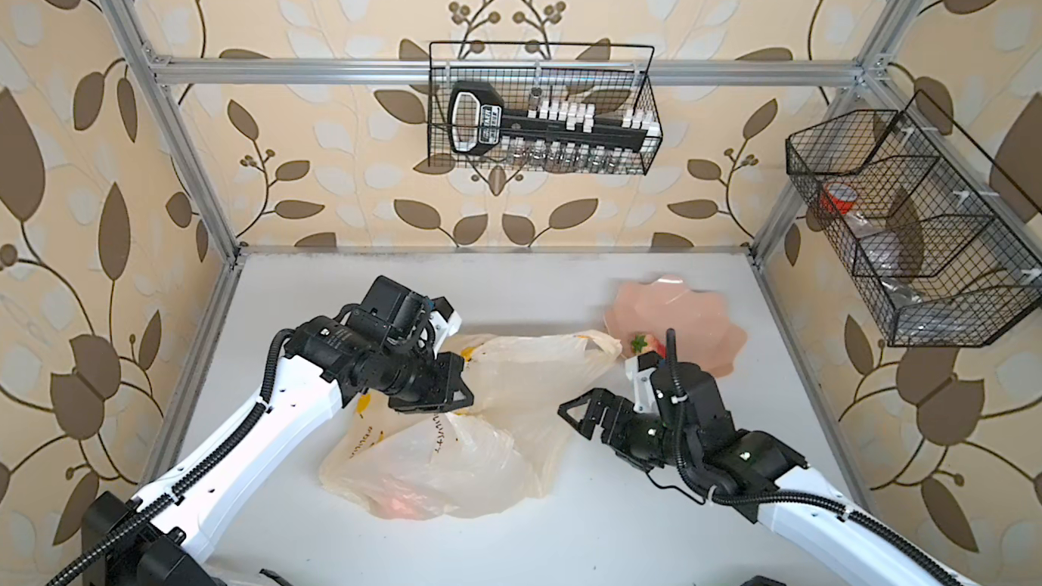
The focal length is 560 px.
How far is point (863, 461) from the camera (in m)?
0.96
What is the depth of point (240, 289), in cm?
117.8
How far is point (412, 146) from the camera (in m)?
0.86
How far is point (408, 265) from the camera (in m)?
1.22
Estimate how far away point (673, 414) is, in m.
0.62
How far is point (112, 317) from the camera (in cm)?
86.8
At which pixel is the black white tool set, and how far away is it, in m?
(526, 133), 0.854 m
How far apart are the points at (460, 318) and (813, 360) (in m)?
0.79
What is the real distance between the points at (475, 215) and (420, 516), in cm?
64.4
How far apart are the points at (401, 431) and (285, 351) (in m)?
0.29
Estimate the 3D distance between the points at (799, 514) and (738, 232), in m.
0.85
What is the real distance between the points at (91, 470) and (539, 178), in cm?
91.6
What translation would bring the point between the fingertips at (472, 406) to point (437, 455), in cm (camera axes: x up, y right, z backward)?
-6.6, -4.7, -0.1
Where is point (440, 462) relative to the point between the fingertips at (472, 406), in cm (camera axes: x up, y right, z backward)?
-7.6, -4.3, -0.5
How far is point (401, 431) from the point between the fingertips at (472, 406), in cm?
11.0
